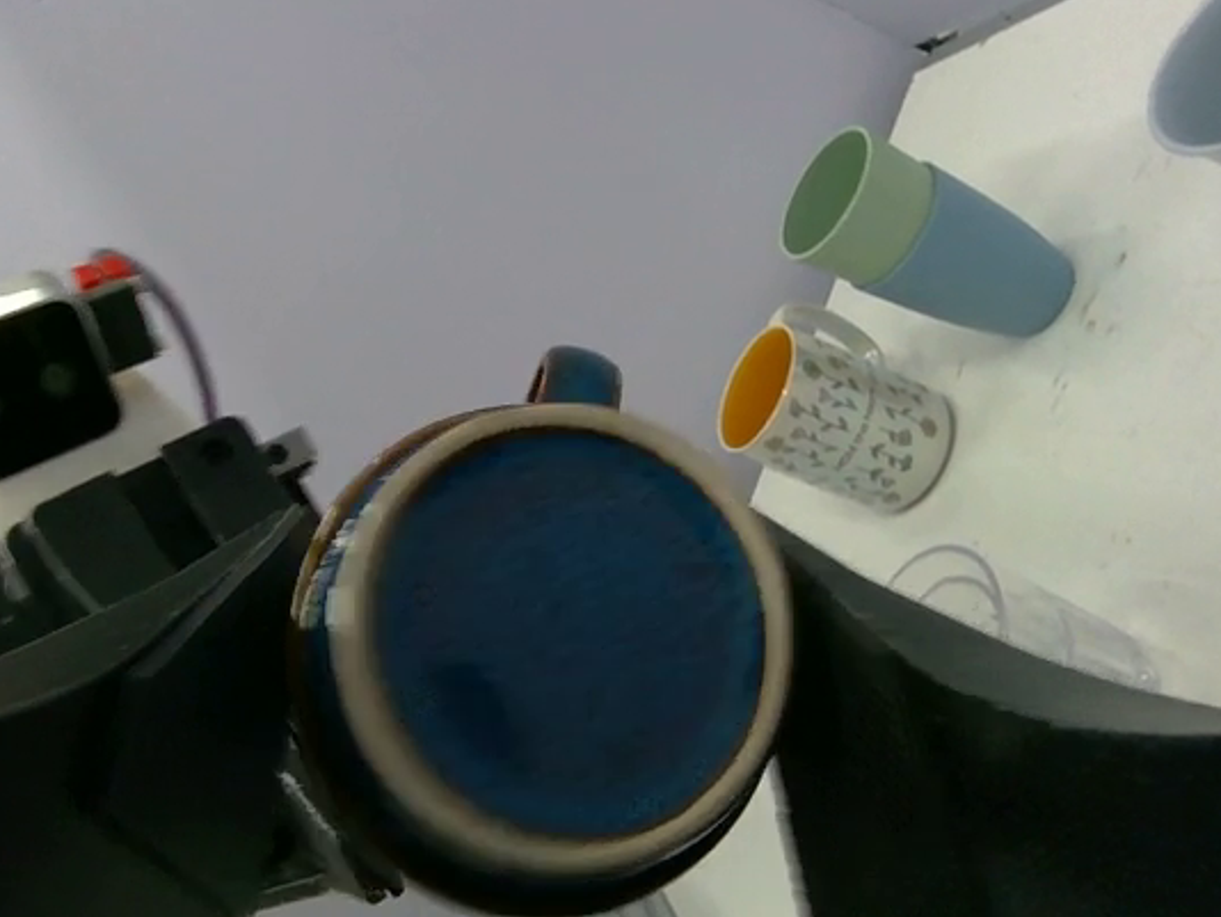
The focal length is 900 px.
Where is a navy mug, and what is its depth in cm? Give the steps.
Location: (538, 657)
Edges: (339, 813), (739, 500)
Size in the image = √((739 - 339)² + (813 - 500)²) = 508 px
Real size ≈ 5.9 cm
Depth = focal length · real size / size in the image = 900 · 5.9 / 508 = 10.5 cm
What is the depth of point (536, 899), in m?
0.098
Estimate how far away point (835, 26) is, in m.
0.799
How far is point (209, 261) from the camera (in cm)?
71.9
